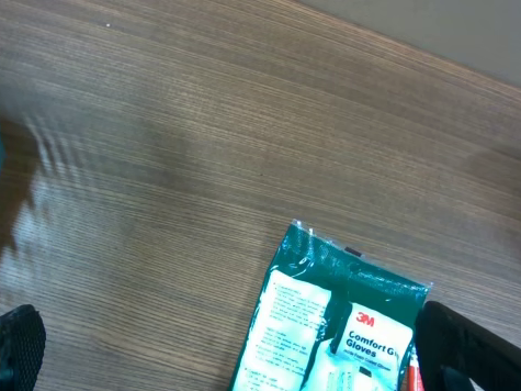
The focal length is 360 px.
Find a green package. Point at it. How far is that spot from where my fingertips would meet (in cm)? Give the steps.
Where the fingertips would meet: at (226, 324), depth ≈ 9.5 cm
Green package: at (328, 342), depth ≈ 28.2 cm
Forward = object depth − fingertip depth = 28.2 − 9.5 = 18.7 cm
Right of the fingertips ≈ 7.9 cm
Down from the fingertips ≈ 8.0 cm
Distance = √(forward² + right² + down²) = √(18.7² + 7.9² + 8.0²) = 21.8 cm
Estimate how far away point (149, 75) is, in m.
0.34
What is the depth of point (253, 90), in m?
0.35
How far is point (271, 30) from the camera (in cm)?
37.8
